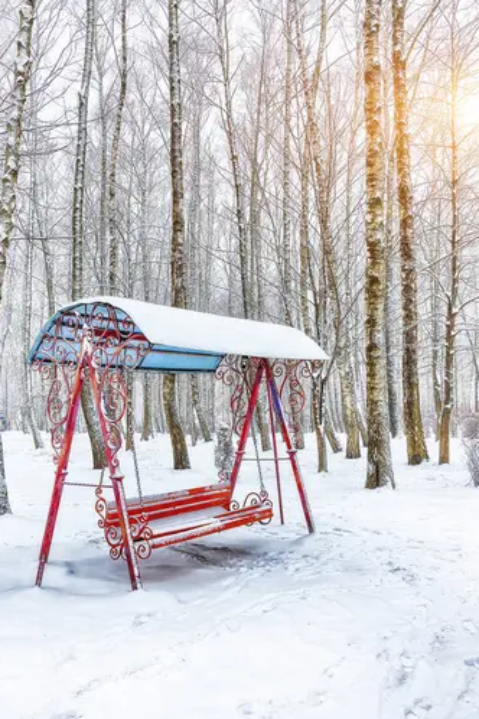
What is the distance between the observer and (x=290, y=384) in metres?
6.45

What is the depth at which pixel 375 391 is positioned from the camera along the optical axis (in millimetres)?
8322

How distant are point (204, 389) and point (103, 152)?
12.7 meters

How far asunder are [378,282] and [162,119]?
1462 cm

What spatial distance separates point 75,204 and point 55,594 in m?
9.37

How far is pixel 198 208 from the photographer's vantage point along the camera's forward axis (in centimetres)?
2135

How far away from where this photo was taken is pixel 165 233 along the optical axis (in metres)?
24.8

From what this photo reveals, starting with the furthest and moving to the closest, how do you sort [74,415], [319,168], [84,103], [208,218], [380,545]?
[208,218]
[84,103]
[319,168]
[380,545]
[74,415]

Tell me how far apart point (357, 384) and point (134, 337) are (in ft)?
73.0

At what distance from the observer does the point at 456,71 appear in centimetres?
1097

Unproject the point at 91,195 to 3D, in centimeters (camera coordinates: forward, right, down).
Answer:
(2050, -593, -651)

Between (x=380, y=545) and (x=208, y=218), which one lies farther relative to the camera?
(x=208, y=218)

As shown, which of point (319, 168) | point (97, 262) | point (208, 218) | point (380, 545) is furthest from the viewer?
point (208, 218)

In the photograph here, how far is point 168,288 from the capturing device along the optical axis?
82.7 ft

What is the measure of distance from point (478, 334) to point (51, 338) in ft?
90.1

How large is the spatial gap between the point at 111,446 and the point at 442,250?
19123mm

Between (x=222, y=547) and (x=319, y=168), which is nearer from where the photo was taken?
(x=222, y=547)

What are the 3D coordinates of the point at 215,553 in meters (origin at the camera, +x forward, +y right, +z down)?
(5.40, -0.26, 2.10)

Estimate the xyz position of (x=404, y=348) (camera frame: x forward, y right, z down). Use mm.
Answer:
(11025, 3513, -213)

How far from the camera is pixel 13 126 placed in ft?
21.0

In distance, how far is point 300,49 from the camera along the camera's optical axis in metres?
11.0

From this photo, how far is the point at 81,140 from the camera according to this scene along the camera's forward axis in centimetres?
1154
